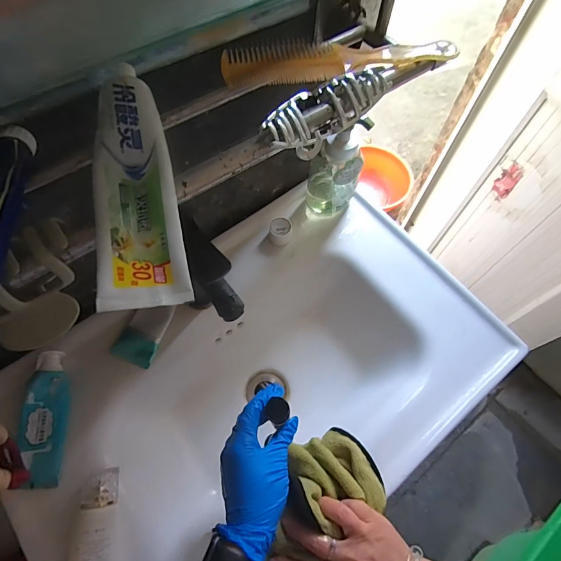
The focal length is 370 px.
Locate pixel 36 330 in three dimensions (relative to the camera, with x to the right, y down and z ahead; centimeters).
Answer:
(-16.0, 3.3, 24.1)

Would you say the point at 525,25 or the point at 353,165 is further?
the point at 525,25

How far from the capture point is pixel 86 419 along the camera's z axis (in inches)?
16.96

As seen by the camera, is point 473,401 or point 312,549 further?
point 473,401

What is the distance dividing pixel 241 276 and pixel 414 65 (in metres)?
0.33

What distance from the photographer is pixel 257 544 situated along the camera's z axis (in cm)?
31.7

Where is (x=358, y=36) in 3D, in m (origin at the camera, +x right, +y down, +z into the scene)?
(0.074, -0.230, 0.345)

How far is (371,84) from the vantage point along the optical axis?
295 mm

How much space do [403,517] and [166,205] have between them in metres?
1.23

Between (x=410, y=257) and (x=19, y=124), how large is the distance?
471 mm

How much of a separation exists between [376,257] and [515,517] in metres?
1.10

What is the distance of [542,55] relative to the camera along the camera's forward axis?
2.451ft

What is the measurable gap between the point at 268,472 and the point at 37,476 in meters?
0.26

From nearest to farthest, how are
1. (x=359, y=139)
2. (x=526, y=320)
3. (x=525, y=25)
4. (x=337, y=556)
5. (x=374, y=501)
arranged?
(x=337, y=556) < (x=374, y=501) < (x=525, y=25) < (x=526, y=320) < (x=359, y=139)

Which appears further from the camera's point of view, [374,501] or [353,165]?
[353,165]

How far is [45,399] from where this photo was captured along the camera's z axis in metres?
0.42

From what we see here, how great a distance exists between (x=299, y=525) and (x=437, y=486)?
99.8 centimetres

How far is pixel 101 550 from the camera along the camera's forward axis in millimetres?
359

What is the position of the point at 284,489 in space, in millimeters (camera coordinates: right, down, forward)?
(3, 199, 349)

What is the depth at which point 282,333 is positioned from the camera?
1.826ft

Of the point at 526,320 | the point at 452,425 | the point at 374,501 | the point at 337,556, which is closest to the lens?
the point at 337,556

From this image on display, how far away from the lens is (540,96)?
77.1cm

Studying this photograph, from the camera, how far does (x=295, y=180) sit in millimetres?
563
